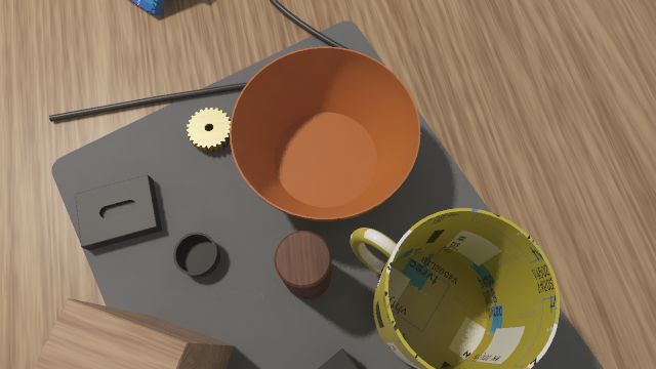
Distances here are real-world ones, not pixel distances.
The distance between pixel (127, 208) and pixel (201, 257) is 7.6 cm.
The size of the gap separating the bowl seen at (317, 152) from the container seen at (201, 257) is 5.8 cm.
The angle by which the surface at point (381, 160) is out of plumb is 35°.
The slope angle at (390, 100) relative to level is 69°.
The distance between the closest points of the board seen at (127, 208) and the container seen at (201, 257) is 2.3 cm.
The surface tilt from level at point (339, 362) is 0°.
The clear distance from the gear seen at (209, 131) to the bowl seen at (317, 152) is 3.1 cm.
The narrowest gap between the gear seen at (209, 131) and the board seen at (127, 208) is 4.6 cm.
